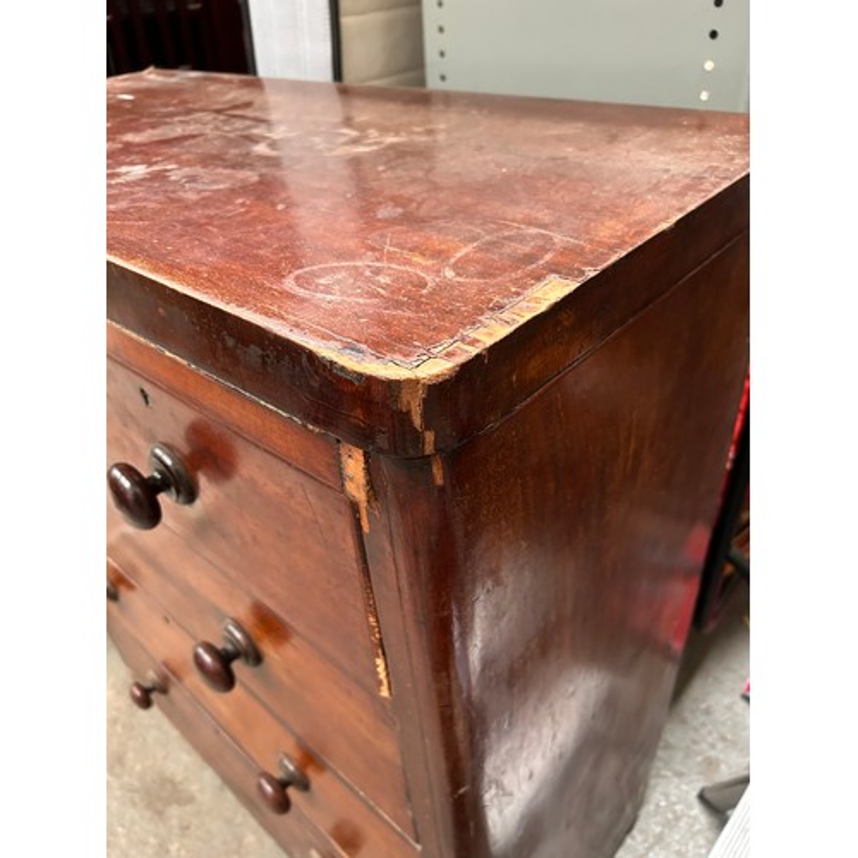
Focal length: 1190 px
range to the wooden drawer knob at (150, 488): 0.860 m.
required jaw opening for the wooden drawer knob at (150, 488): 0.049 m.
the drawer at (251, 508) distance to camera: 0.831 m.
